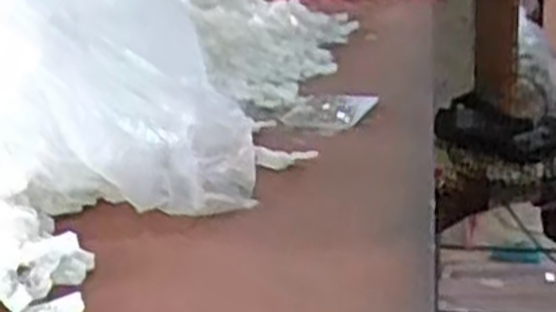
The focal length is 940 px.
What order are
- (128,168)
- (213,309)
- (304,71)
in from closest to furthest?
(213,309), (128,168), (304,71)

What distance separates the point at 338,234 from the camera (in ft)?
2.73

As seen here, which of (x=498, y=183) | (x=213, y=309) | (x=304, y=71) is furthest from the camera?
(x=498, y=183)

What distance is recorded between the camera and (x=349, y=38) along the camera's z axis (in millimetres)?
1531

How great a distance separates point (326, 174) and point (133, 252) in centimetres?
25.0

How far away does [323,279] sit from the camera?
0.77 m

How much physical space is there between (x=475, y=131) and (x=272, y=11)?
0.57 m

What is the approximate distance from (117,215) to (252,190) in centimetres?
13.6

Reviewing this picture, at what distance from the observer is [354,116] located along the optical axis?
116.3 cm

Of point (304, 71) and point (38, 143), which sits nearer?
point (38, 143)

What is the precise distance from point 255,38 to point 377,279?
738 mm

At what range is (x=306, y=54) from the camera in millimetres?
1407

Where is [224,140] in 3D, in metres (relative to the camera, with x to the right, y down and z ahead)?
(-0.050, -0.014, 0.879)

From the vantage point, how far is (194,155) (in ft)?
2.82

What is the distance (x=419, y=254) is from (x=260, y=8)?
2.711ft

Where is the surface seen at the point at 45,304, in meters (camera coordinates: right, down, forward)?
(-0.173, 0.111, 0.694)

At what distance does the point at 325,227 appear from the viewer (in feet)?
2.80

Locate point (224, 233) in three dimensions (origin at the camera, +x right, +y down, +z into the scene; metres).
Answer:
(-0.048, 0.069, 0.845)

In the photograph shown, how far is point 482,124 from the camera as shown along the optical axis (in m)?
1.91

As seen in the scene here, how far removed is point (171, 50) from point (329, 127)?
0.33 metres

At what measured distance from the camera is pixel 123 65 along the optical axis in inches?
33.38

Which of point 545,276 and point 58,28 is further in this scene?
point 545,276

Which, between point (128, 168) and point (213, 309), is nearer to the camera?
point (213, 309)
